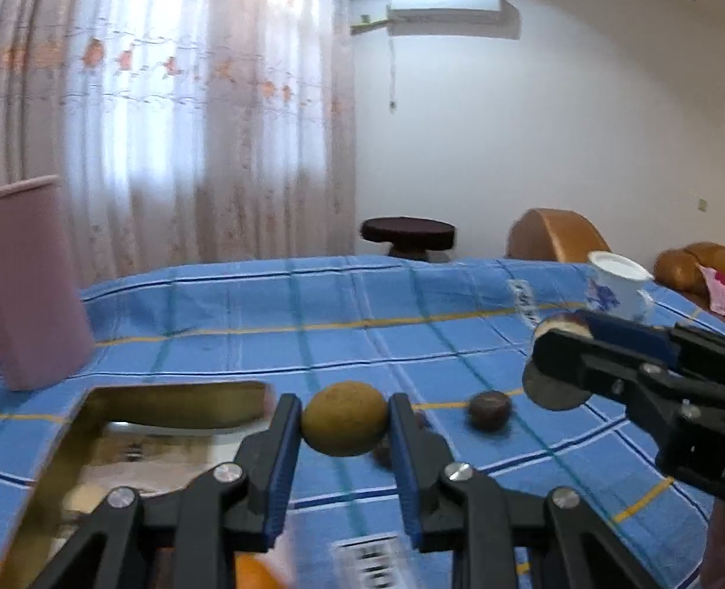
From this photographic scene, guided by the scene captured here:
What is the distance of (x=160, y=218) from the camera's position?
43.32 inches

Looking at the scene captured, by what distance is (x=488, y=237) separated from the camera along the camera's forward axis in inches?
98.57

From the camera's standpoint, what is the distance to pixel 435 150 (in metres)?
2.429

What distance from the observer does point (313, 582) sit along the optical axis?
0.454ft

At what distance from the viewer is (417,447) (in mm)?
89

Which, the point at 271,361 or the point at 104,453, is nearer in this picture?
the point at 104,453

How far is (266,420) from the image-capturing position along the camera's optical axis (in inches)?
9.87

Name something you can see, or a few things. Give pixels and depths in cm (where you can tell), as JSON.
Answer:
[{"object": "gold tray", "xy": [59, 465], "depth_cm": 14.3}, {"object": "pink pitcher", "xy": [13, 288]}, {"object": "white printed cup", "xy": [618, 285], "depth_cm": 39.8}, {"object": "blue checked tablecloth", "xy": [236, 323], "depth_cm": 40.0}, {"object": "round yellow-brown fruit", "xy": [346, 427], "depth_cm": 10.4}]

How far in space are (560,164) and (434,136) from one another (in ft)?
3.083

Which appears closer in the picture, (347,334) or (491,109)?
(347,334)

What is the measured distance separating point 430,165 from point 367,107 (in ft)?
2.098

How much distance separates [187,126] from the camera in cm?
113.5

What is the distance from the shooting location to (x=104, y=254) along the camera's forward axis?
0.857 m

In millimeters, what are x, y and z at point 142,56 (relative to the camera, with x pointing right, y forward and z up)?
(-732, 855, 831)

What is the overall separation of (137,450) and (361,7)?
3010 mm

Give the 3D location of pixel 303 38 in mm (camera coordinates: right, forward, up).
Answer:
(-319, 1703, 1512)

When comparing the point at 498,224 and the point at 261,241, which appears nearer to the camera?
the point at 261,241

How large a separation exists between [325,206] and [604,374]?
2.217 meters
